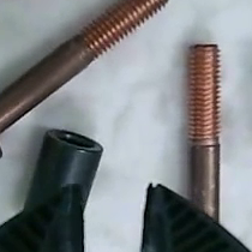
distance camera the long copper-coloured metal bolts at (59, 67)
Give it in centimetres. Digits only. 14.9
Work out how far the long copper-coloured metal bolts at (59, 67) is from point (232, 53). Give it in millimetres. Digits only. 52
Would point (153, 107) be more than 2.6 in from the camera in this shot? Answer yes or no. Yes.
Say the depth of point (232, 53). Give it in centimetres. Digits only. 16.3
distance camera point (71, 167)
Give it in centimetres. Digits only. 15.2
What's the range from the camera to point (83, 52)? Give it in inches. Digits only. 5.9
